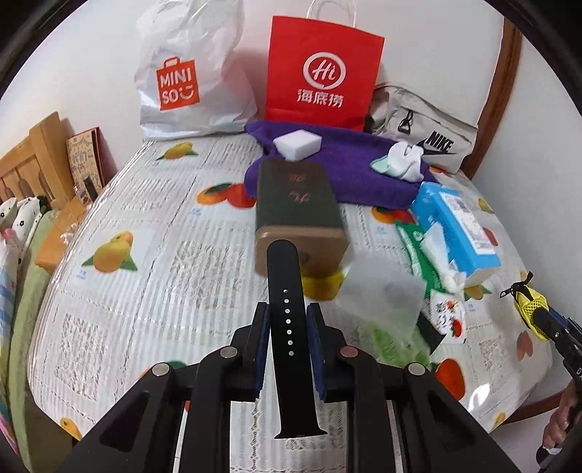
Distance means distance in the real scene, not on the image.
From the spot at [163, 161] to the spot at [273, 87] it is twenty-seven centimetres.
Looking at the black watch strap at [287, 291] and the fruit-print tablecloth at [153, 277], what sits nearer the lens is the black watch strap.
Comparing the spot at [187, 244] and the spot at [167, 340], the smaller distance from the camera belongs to the spot at [167, 340].
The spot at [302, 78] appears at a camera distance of thirty-five centimetres.
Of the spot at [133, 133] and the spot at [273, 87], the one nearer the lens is the spot at [273, 87].
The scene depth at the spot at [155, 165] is thirty-three centimetres.
